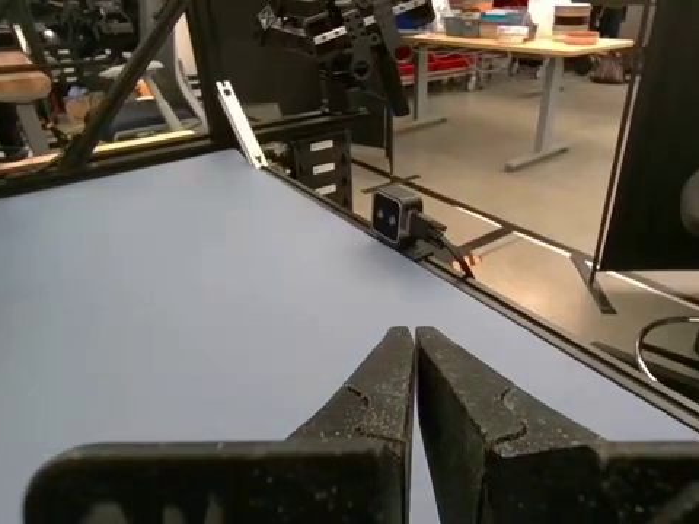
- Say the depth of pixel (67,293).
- 17.2 in
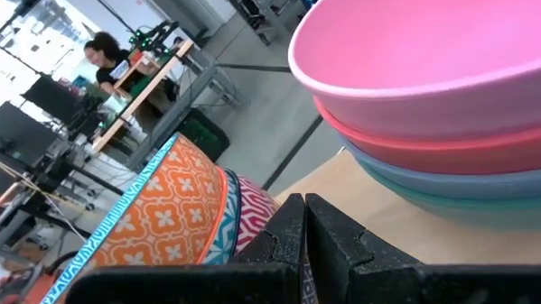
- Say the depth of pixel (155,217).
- 4.5 in
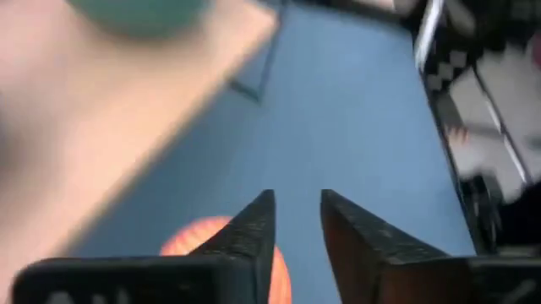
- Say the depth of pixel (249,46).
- 11.4 in
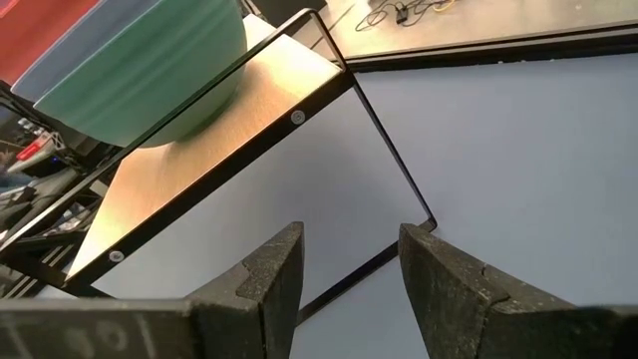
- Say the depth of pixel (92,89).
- 6.7 in
